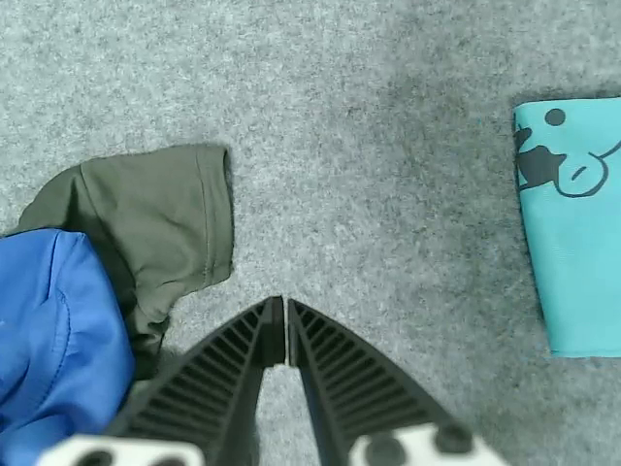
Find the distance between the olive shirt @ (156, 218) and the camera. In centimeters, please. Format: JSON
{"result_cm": 26.8}
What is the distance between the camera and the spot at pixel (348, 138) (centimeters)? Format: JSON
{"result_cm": 25.8}
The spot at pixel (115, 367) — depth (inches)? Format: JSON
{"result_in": 9.6}
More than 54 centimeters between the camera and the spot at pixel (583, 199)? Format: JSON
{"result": false}
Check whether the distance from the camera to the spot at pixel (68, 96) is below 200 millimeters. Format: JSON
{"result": false}
